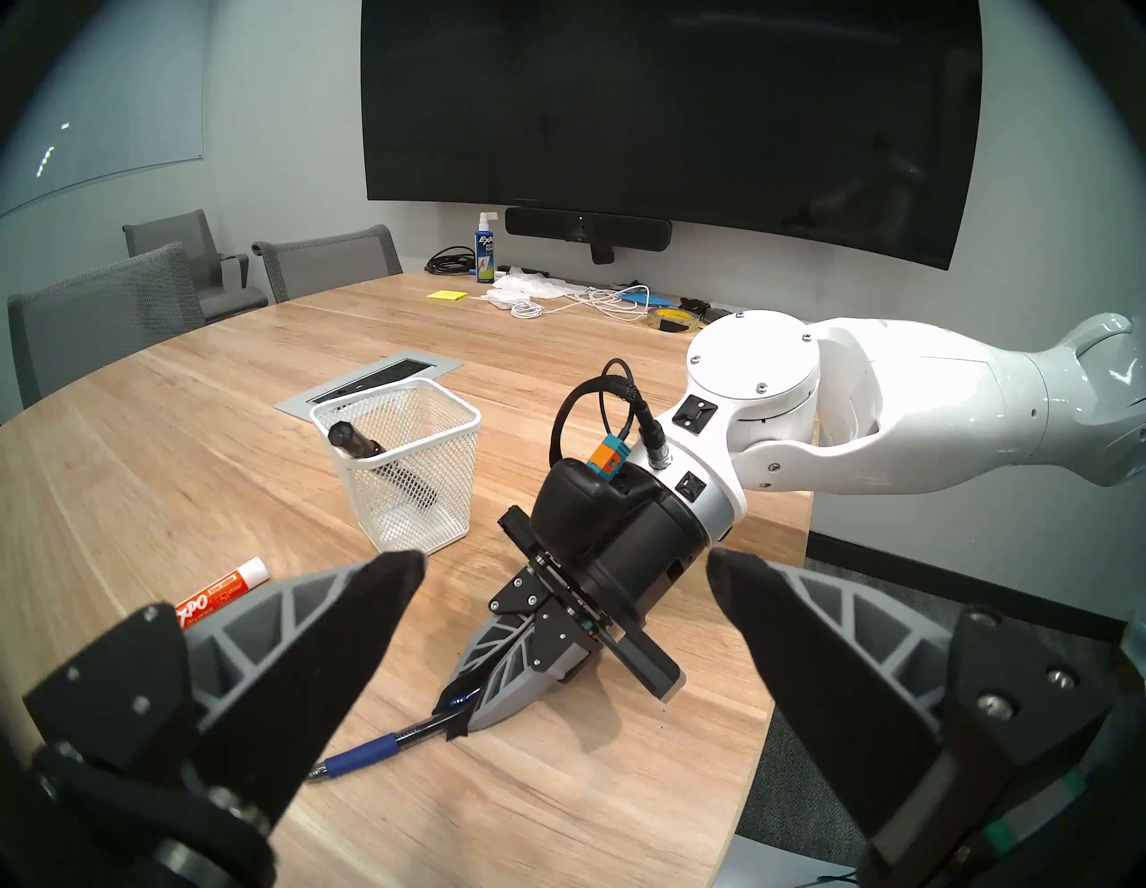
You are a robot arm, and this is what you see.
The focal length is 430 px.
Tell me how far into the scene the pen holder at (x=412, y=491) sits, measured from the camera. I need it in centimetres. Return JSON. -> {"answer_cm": 28.4}
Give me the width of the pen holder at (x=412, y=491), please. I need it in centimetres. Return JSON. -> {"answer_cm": 9.1}
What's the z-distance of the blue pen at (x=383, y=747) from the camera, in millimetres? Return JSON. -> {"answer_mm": 203}
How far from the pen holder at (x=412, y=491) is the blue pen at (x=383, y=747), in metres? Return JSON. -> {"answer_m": 0.150}
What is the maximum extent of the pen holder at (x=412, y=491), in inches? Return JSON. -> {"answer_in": 5.3}
